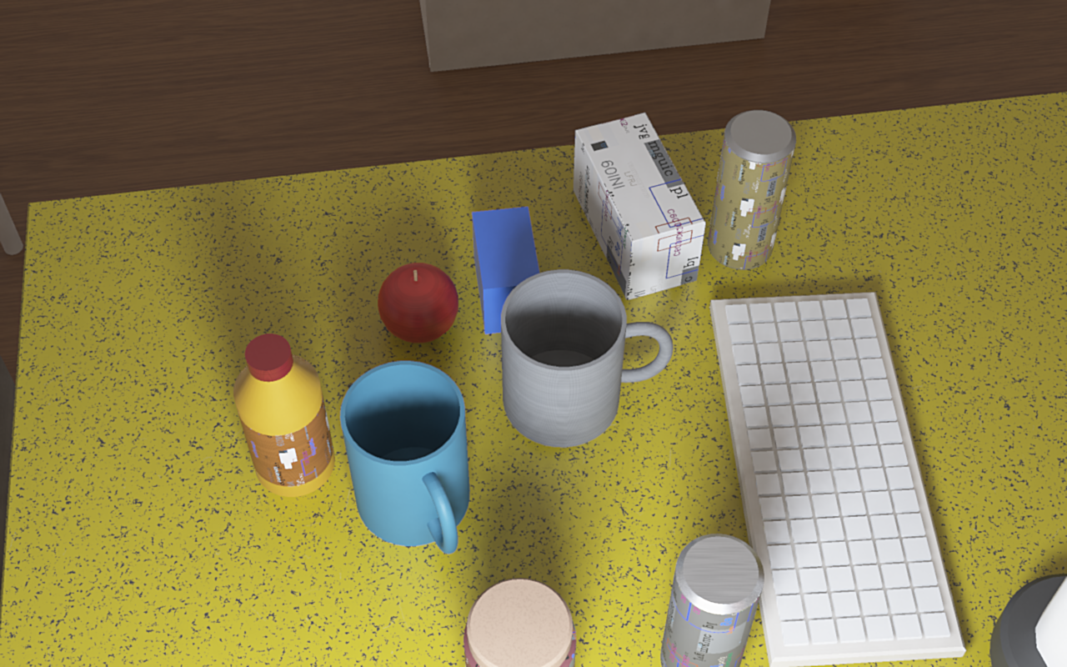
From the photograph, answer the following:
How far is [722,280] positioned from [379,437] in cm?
31.2

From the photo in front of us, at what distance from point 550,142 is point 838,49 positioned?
0.54 metres

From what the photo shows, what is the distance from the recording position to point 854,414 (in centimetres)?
107.9

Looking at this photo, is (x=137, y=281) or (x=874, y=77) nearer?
(x=137, y=281)

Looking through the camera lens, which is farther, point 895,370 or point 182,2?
point 182,2

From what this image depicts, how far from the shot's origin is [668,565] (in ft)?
3.36

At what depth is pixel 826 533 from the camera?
1.02 meters

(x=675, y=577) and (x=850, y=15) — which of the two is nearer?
(x=675, y=577)

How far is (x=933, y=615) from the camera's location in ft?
3.23

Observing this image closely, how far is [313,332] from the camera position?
1142 millimetres

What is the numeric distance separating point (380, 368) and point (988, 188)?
1.842 ft

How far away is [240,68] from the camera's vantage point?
2481 mm

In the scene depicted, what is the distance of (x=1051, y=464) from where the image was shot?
3.525 feet

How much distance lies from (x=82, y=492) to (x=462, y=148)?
1.40 m

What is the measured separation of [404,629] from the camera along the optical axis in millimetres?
996

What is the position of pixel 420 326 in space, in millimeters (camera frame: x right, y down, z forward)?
(-85, -5, 1099)

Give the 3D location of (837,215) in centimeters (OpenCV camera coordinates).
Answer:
(25.1, -9.8, 121.4)

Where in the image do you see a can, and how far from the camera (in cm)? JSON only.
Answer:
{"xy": [750, 188], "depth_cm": 109.7}
